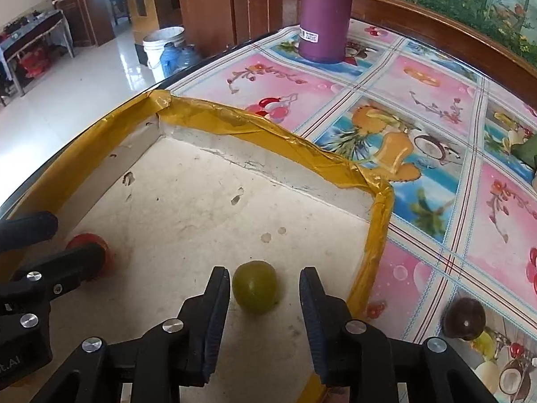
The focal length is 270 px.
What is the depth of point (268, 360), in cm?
12.1
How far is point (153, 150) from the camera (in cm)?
20.1
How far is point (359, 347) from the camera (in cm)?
6.8
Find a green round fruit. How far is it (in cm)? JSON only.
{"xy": [255, 287], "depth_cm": 12.6}
